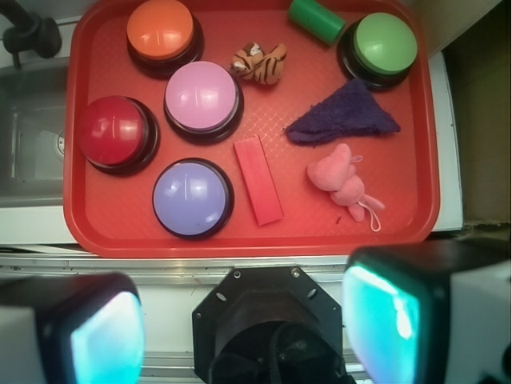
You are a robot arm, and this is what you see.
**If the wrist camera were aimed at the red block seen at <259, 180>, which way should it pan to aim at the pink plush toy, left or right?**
Right

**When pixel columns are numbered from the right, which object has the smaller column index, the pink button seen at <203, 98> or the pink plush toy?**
The pink plush toy

